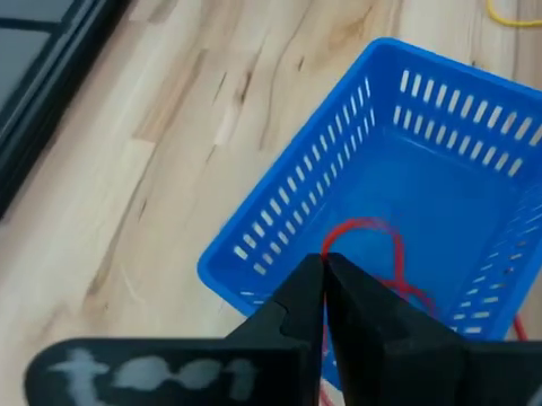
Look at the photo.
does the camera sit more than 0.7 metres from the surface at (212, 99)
no
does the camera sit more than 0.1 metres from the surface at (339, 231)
yes
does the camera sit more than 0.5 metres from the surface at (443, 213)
no
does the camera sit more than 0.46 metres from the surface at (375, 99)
no
